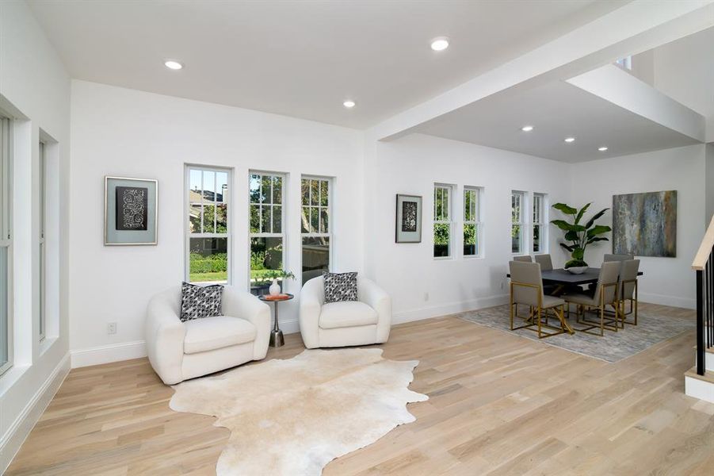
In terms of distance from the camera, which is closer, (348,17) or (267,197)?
(348,17)

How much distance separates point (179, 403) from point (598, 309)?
6083mm

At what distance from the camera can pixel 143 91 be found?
3.80m

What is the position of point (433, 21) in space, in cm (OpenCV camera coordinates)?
(54, -154, 257)

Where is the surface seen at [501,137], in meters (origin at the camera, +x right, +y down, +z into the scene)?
(2.25, -1.56, 5.62)

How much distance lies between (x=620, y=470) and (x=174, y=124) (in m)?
4.73

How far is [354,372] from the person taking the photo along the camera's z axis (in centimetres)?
337

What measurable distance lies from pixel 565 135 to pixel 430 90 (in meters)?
2.85

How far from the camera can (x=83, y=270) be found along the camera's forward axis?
3.55m

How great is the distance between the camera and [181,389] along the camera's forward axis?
2.99 meters

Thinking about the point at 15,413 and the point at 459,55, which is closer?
the point at 15,413

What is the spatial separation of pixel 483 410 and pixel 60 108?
4.29m

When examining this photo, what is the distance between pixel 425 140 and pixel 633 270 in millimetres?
3439

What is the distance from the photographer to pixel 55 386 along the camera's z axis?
296 centimetres

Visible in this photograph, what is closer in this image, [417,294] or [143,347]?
[143,347]

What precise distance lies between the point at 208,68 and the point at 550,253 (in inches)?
277

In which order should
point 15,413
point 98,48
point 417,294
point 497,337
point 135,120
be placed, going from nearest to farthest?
point 15,413 < point 98,48 < point 135,120 < point 497,337 < point 417,294

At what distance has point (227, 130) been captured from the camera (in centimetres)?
425

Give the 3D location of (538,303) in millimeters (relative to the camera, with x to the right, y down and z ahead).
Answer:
(2281, 822, 4527)

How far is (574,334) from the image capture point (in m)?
4.65

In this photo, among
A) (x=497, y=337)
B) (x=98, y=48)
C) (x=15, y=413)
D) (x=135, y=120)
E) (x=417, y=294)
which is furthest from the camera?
(x=417, y=294)

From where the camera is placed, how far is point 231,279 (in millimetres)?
4379

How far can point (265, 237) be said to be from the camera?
4645mm
